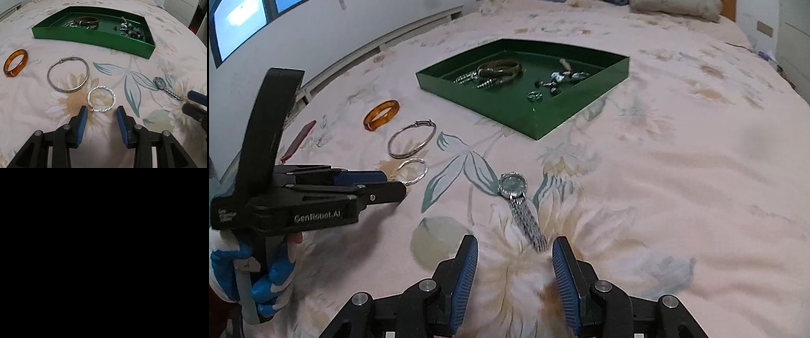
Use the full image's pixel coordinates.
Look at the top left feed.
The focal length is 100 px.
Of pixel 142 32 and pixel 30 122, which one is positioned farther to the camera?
pixel 142 32

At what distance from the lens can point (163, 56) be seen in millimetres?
202

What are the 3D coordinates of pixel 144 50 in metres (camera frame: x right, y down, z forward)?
(0.081, -0.066, 0.173)

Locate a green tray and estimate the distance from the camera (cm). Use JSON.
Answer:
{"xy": [91, 37], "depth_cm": 18.0}

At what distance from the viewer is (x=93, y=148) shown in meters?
0.097

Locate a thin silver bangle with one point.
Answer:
(68, 75)

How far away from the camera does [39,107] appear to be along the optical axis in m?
0.115

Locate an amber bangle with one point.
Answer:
(15, 63)

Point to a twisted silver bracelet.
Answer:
(101, 99)

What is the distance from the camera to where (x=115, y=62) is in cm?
17.0

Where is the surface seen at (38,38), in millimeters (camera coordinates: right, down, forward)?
(-172, -121, 197)

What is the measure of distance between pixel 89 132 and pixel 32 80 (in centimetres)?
12.6

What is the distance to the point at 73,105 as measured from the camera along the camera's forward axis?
0.407 feet

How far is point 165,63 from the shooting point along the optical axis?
187 mm

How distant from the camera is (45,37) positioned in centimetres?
19.4

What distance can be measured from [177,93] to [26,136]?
26.2cm

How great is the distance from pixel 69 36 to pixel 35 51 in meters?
0.086

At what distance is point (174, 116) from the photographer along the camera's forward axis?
125mm

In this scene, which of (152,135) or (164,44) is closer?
(152,135)

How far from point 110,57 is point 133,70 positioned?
1.87 inches

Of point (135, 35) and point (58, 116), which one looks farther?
point (135, 35)
